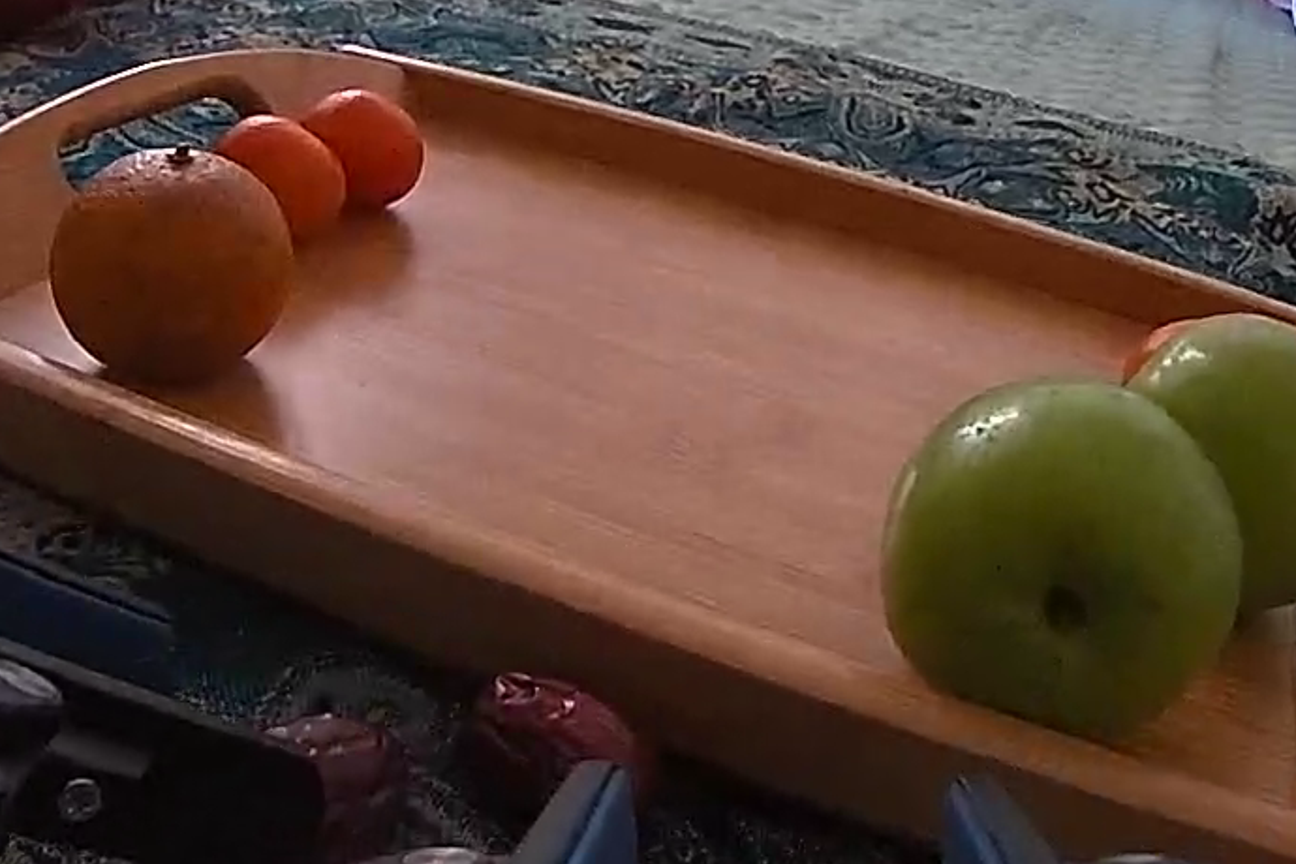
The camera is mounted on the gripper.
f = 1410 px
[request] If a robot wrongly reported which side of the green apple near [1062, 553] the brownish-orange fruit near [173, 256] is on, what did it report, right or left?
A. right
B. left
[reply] A
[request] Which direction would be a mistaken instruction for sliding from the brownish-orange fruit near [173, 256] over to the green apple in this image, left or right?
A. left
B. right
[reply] A
